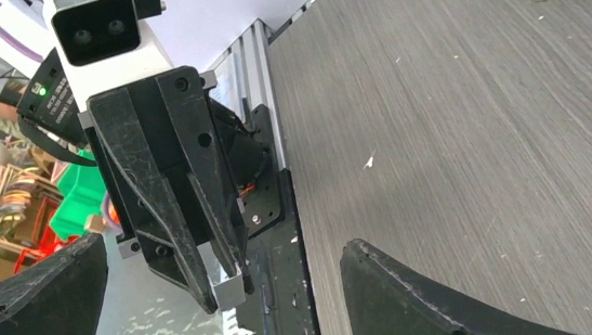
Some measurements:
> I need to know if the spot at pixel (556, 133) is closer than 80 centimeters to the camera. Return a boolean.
true
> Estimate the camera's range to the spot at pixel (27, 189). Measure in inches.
122.2 inches
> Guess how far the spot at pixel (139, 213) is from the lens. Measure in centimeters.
24.3 centimeters
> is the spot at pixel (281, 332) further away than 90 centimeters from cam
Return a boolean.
false
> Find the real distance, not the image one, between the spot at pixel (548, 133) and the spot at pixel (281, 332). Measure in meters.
0.292 meters
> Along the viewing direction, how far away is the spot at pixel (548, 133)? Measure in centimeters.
38.0 centimeters
